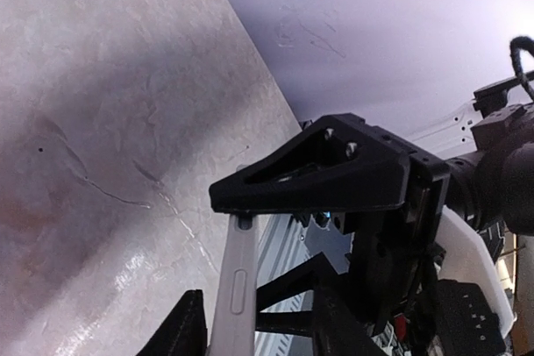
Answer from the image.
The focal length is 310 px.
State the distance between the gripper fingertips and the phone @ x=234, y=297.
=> About 20 mm
